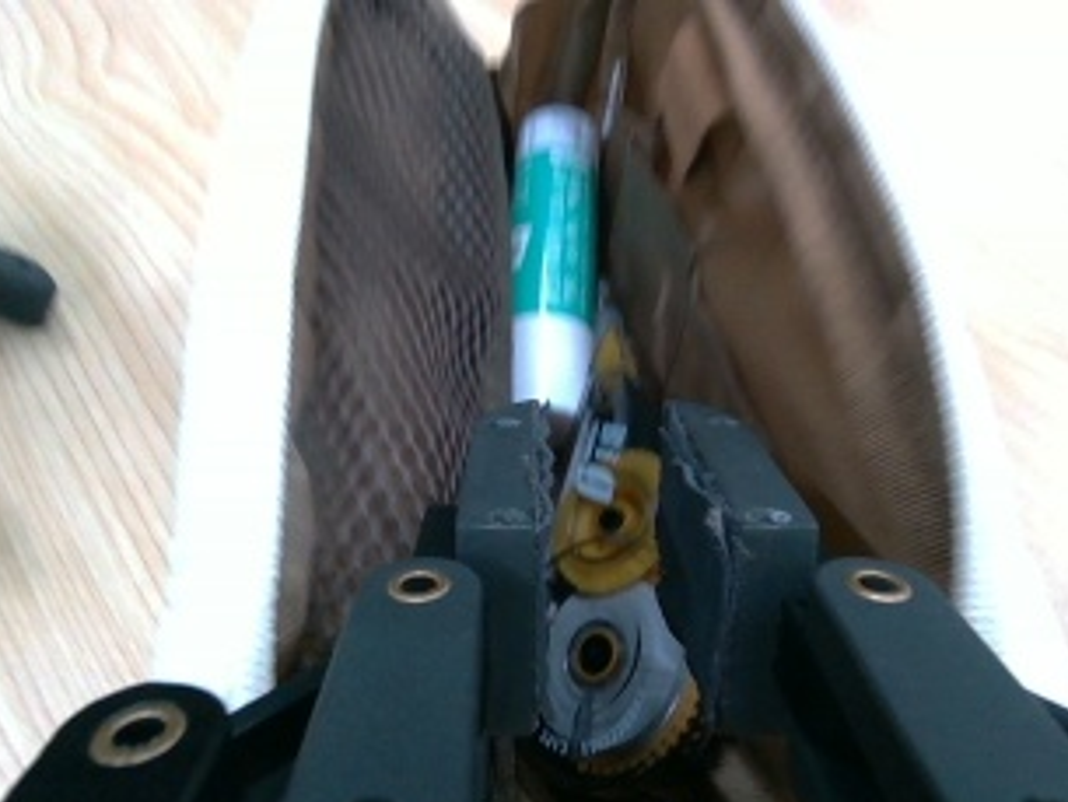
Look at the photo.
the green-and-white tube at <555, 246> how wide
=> Something like 2 cm.
